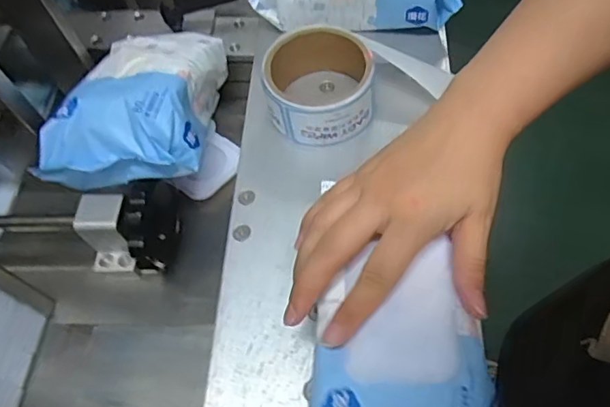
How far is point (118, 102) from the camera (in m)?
0.393
